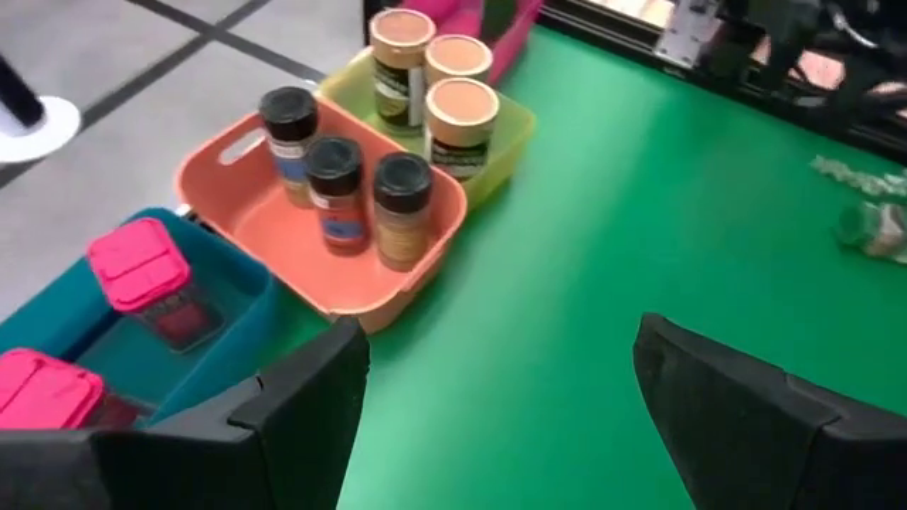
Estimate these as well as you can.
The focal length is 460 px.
To grasp the blue tray at (64, 325), the jaws have to slide left.
In the gripper's forward direction, the gap from the tips to the orange tray at (231, 190) measures 12.0 in.
The side of the gripper that the orange tray at (231, 190) is on is the left.
Along the tool axis, the blue tray at (64, 325) sits beyond the tool tip by 7.5 in.
The gap between the jaw tips and the pink-lidded box at (136, 261) is about 11.6 in.
